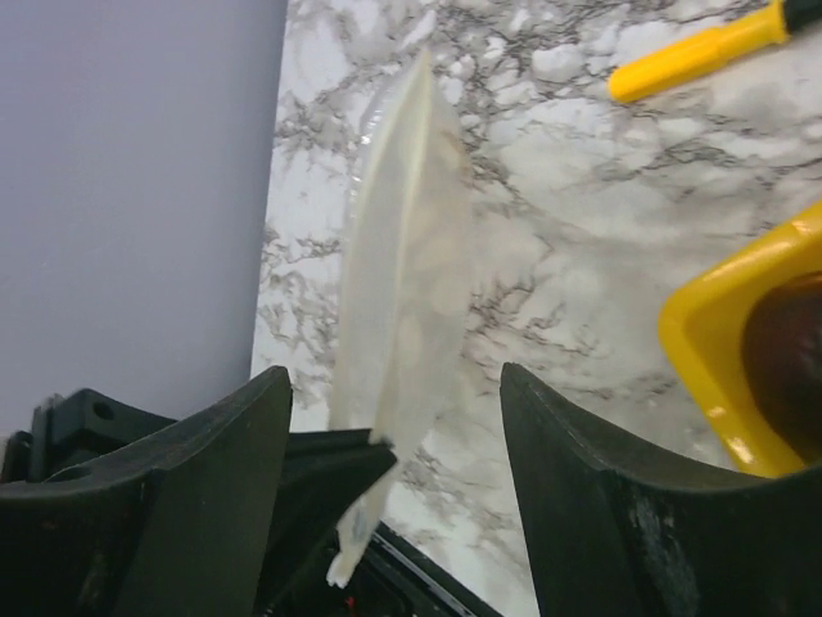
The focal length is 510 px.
Side of the yellow tray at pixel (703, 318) with respect to the end effector: left or right?
right
What distance separates the yellow tray from the camera? [centimeters] Number only.
19.9
